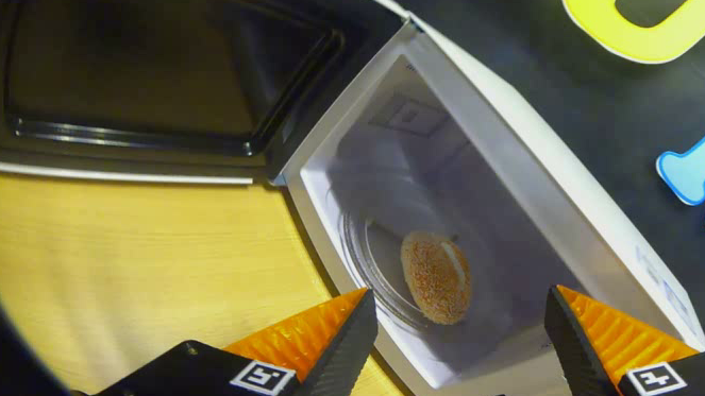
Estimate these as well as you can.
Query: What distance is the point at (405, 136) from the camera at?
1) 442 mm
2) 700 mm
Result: 1) 442 mm
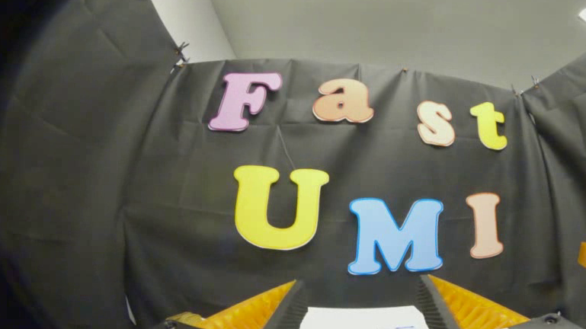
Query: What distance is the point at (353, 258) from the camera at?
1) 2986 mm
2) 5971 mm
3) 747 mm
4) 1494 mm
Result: 3) 747 mm
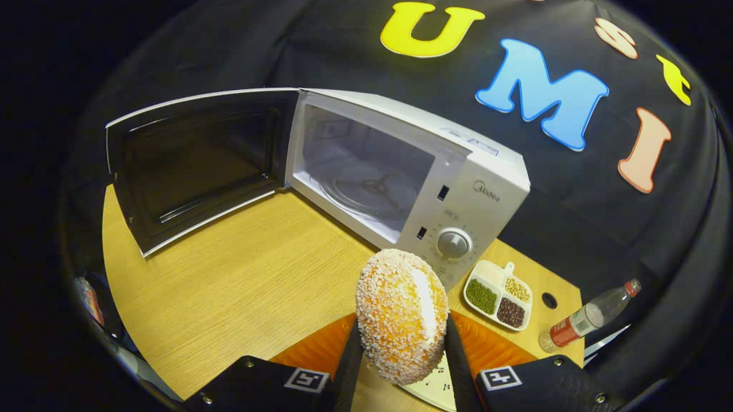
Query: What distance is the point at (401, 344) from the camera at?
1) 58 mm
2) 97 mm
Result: 2) 97 mm
